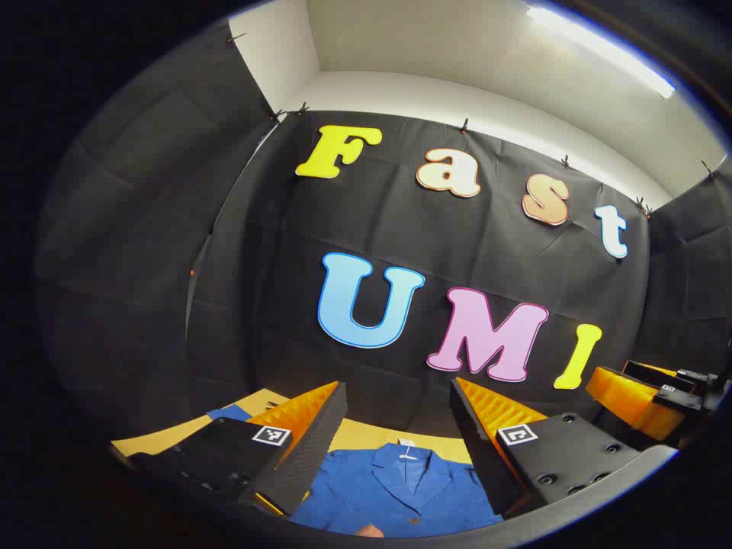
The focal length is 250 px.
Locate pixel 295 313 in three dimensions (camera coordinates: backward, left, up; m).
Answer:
(-0.777, 0.237, -0.142)

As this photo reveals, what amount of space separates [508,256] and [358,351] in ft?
2.003

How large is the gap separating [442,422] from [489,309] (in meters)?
0.492

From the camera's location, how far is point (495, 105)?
83.0cm

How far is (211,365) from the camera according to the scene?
0.761 metres

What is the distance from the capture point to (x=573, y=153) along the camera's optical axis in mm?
720

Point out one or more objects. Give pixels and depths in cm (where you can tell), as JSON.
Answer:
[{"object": "yellow table", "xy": [358, 435], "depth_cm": 61.5}, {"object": "blue collared garment", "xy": [396, 492]}, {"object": "black cloth wall", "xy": [442, 244], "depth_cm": 74.3}]

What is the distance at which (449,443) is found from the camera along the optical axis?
1.995 ft

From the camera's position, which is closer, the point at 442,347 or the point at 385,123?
the point at 442,347

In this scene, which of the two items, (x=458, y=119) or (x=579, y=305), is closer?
(x=579, y=305)

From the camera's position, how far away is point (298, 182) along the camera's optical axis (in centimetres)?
82.6

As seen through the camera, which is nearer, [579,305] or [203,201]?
[579,305]

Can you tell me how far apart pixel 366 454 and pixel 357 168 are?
1035 mm

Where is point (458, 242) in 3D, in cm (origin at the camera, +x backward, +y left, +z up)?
(-73.7, -29.5, 12.1)

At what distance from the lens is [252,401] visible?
25.96 inches

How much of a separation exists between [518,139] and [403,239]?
31.82 inches

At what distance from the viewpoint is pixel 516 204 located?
72.7 cm

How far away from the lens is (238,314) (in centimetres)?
79.8
